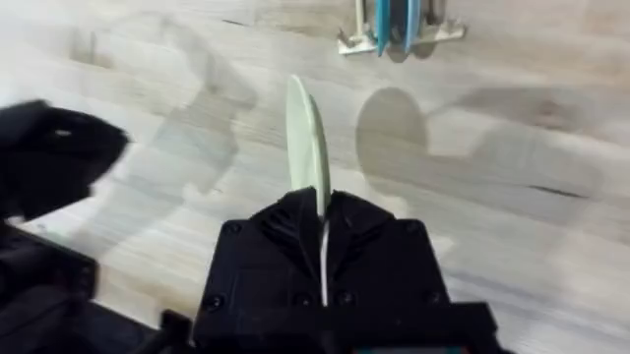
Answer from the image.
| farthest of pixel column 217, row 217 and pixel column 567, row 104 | pixel column 217, row 217 |
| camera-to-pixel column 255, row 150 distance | 45.1 centimetres |
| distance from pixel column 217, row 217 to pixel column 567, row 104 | 41.9 centimetres |
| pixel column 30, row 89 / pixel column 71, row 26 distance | 12.6 centimetres |
